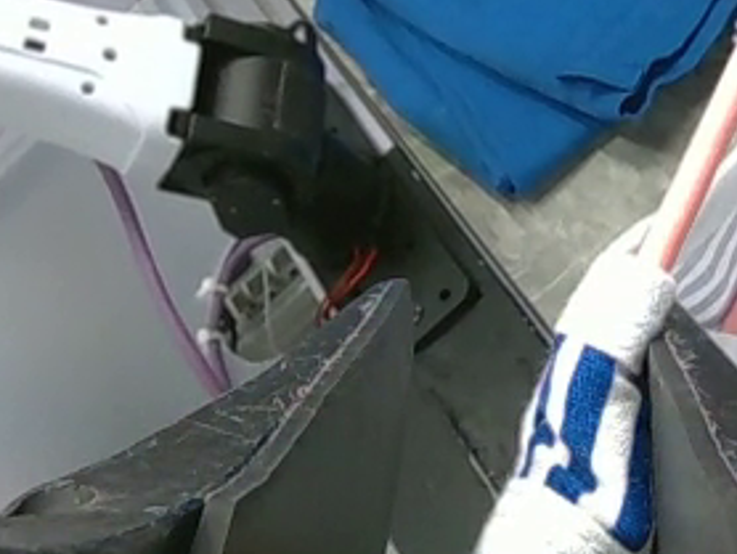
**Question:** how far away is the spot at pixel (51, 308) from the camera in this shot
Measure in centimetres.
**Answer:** 72.2 centimetres

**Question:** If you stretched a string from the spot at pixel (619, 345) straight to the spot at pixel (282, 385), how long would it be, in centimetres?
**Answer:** 4.2 centimetres

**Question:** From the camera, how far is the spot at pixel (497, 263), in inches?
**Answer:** 21.6 inches

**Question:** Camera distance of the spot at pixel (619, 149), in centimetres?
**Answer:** 52.7 centimetres

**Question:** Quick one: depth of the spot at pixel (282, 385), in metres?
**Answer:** 0.109 metres

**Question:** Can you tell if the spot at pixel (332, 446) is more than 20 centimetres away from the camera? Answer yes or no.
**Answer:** no

